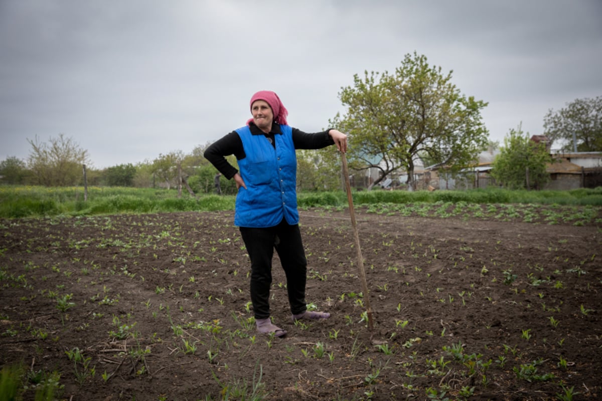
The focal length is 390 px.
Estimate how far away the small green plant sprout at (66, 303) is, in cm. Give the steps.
Edges: (56, 303), (74, 303)
Physical span ≈ 16.7 cm
Apparent span = 74 - 56 = 18 px
Distance from the camera = focal length × physical span / apparent span = 390 × 16.7 / 18 = 361.8 cm
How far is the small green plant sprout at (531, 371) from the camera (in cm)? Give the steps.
Edges: (513, 368), (554, 376)
Physical span ≈ 25.3 cm
Apparent span = √((554 - 513)² + (376 - 368)²) = 42 px
Distance from the camera = focal length × physical span / apparent span = 390 × 25.3 / 42 = 234.9 cm
